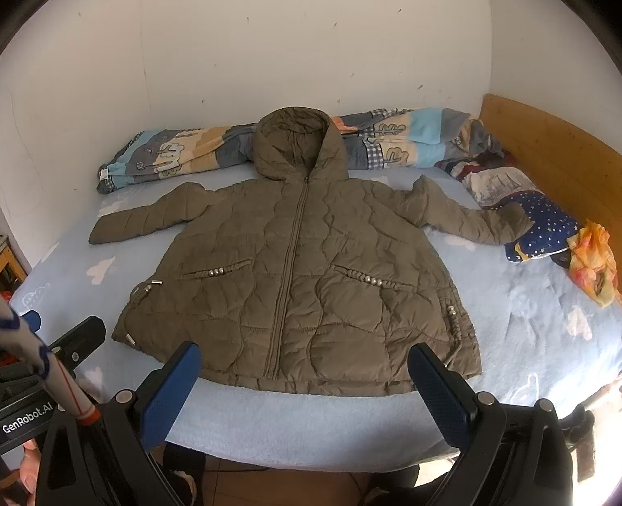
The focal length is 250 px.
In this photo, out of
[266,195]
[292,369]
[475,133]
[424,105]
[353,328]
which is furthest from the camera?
[424,105]

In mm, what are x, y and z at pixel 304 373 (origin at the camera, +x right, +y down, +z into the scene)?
(-7, 136, 259)

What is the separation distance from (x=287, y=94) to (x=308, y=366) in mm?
1264

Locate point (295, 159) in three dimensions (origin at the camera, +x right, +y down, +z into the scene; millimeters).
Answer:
(-49, -296, 744)

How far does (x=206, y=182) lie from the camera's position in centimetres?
78.2

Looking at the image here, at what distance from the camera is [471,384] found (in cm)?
25.2

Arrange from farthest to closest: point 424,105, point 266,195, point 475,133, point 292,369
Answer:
point 424,105 > point 475,133 > point 266,195 > point 292,369

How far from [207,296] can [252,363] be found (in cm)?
13.0

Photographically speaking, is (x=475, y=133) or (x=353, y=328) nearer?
(x=353, y=328)

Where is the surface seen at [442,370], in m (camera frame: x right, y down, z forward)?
(0.051, 0.044, 0.077)

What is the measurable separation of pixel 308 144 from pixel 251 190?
0.838ft

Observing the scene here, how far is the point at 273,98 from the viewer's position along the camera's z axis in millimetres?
1106

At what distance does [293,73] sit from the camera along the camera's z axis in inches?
40.19

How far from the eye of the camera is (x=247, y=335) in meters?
0.29

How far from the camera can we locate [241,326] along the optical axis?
0.985 feet

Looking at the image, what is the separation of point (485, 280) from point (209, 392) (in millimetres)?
510

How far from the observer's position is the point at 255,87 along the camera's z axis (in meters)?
1.07

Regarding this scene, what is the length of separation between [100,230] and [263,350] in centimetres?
64.1

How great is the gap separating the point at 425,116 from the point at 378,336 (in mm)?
850

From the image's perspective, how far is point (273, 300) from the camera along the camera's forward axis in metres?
0.34

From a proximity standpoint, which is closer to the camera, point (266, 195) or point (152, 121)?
point (266, 195)

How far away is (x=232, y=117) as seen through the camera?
1.17 meters

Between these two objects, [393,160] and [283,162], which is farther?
[393,160]
